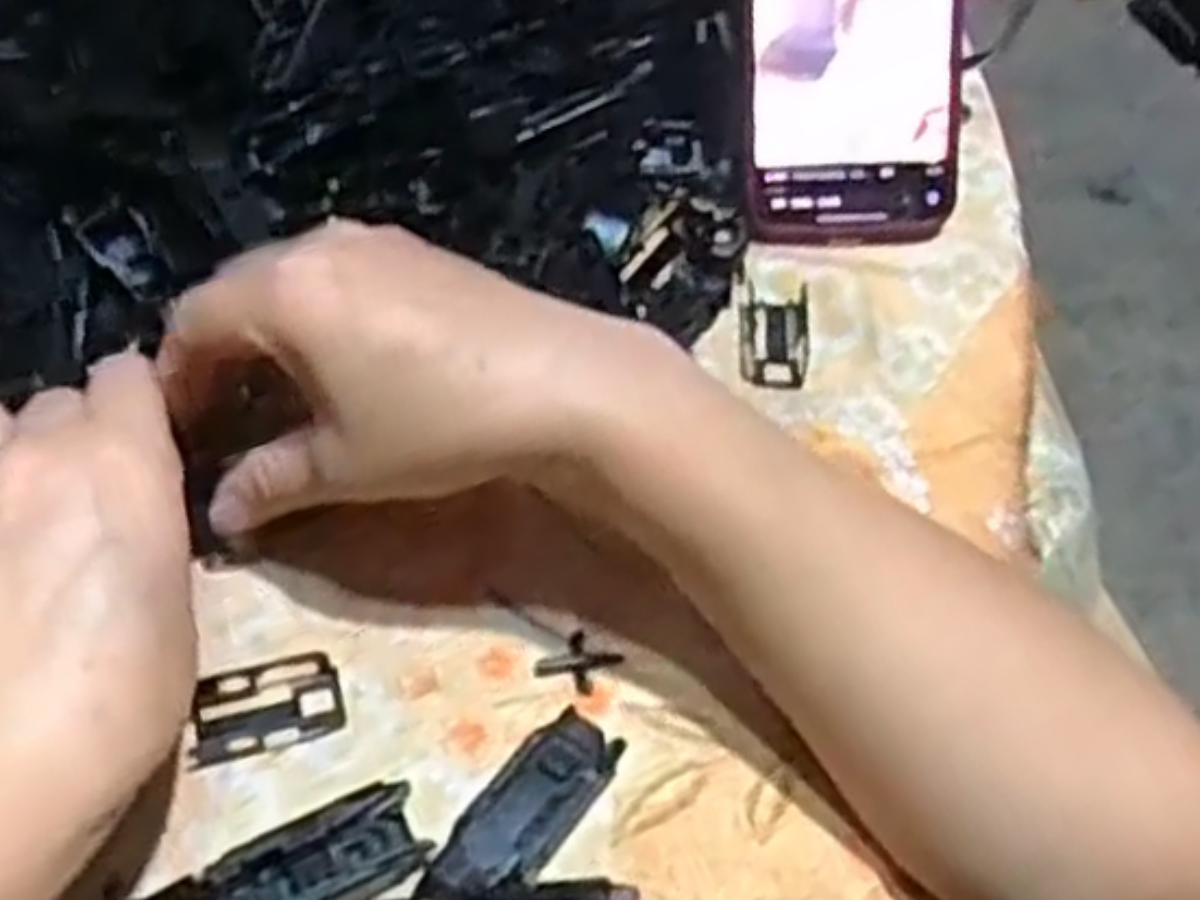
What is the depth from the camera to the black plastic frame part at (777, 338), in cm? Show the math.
Edge pixels: (751, 279), (751, 385)
Physical size across the view ≈ 3.6 cm
Size in the image = 385 - 279 = 106 px
Focal length ≈ 1390 px
Distance = focal length * physical size / size in the image = 1390 * 3.6 / 106 = 47.2 cm
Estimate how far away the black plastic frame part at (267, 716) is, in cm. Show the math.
Edge pixels: (192, 723), (342, 690)
Physical size across the view ≈ 4.1 cm
Size in the image = sqrt((342 - 192)^2 + (723 - 690)^2) = 154 px
Distance = focal length * physical size / size in the image = 1390 * 4.1 / 154 = 37.0 cm
